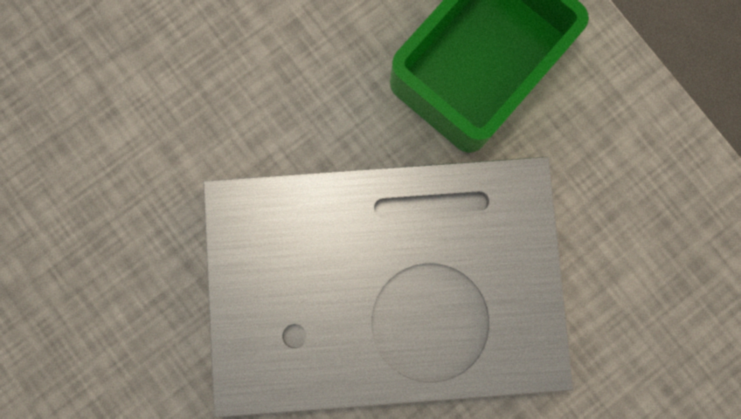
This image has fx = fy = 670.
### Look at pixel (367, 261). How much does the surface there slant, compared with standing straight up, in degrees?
Approximately 90 degrees.

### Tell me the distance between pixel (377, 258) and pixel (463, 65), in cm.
Approximately 9 cm.

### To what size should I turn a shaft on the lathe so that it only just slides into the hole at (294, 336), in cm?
Approximately 1 cm.

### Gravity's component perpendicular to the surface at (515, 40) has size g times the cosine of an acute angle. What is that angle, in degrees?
Approximately 0 degrees.

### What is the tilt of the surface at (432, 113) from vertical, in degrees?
Approximately 0 degrees.

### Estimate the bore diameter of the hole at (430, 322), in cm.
Approximately 5 cm.

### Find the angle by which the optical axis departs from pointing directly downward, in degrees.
Approximately 7 degrees.

